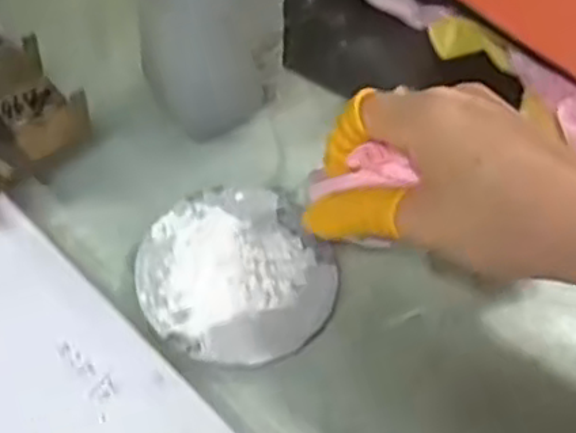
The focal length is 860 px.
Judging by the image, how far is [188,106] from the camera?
389 millimetres

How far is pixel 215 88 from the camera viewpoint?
0.383 m

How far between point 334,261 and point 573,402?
4.31 inches

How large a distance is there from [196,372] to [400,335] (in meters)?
0.086

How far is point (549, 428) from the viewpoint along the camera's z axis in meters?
0.353

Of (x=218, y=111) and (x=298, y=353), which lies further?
(x=218, y=111)

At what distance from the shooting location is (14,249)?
374mm

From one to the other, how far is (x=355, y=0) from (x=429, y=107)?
0.538ft

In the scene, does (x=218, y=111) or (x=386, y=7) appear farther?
(x=386, y=7)

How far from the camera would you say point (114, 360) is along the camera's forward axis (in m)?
0.348

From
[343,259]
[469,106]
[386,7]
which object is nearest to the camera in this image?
[469,106]

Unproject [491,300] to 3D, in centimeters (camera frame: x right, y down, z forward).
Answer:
(8.7, 3.6, 38.2)

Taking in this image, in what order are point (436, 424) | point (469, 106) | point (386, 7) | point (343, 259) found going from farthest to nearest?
1. point (386, 7)
2. point (343, 259)
3. point (436, 424)
4. point (469, 106)

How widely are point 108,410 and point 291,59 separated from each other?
210 mm

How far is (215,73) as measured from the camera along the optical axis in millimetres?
376

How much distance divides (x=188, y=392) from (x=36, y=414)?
60 mm

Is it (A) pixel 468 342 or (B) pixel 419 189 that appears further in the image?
(A) pixel 468 342

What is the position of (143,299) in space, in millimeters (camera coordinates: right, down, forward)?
(-61, 35, 363)

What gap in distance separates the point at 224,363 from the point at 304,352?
33 mm

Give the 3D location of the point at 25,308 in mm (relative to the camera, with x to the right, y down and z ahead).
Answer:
(-111, 39, 358)

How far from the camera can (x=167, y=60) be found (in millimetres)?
382

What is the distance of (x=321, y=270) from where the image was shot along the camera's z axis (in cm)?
37.7

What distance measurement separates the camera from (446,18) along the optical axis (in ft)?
1.480
